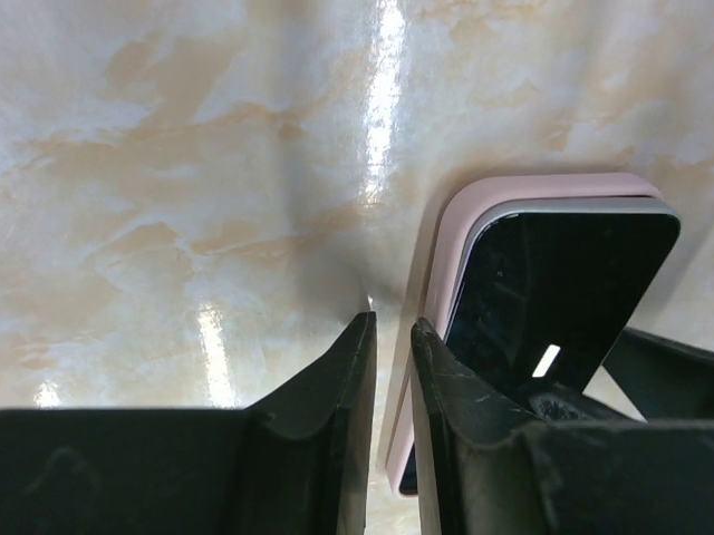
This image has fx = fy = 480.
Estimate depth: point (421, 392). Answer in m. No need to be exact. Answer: 0.09 meters
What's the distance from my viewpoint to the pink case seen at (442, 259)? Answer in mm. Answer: 136 millimeters
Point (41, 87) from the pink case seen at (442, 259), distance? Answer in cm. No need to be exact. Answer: 10 centimeters
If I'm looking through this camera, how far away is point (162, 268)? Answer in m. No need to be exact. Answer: 0.12 meters
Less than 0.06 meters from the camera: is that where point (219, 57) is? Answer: No
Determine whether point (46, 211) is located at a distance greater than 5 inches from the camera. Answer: No
